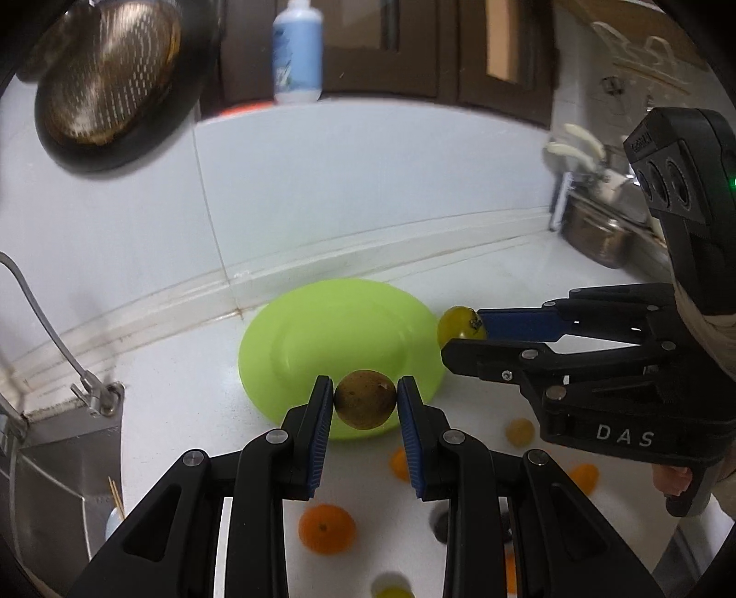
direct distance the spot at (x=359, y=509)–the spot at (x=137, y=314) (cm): 34.7
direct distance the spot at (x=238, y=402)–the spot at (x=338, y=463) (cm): 11.7
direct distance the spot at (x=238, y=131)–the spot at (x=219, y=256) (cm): 15.3
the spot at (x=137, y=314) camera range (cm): 28.4
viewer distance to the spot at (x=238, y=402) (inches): 9.9
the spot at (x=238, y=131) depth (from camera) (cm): 23.4
